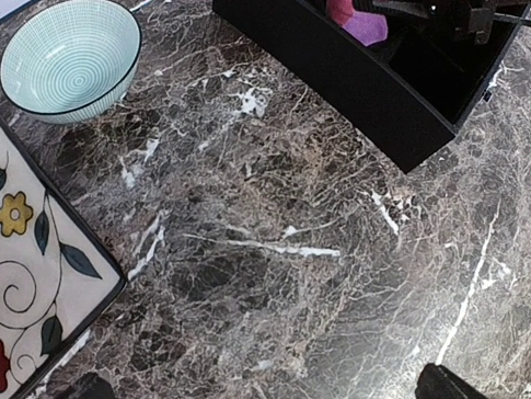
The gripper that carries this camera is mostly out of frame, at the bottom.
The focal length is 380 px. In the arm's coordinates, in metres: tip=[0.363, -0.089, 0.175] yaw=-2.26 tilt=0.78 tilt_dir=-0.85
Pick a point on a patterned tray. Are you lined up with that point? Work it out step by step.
Patterned tray: pixel (42, 276)
Going straight down, the gripper lands at: (228, 355)
Offset right in the picture ~ -0.134 m
Offset up in the picture ~ 0.048 m
Picture right, in the arm's axes = (cos(yaw), sin(yaw)) = (cos(-2.26), sin(-2.26)) = (-0.636, -0.772)
Picture up, in the arm's axes = (-sin(yaw), cos(yaw)) = (0.772, -0.636)
Move = offset right * picture right + offset up * picture up = -0.134 * (-0.636, -0.772) + 0.048 * (0.772, -0.636) = (0.122, 0.073) m
Goal = tip + move = (0.363, -0.089) + (0.122, 0.073) = (0.485, -0.016) m
Length of the move = sqrt(0.122**2 + 0.073**2) = 0.142 m
Lined up (within 0.02 m)? 0.142 >= 0.02, so no
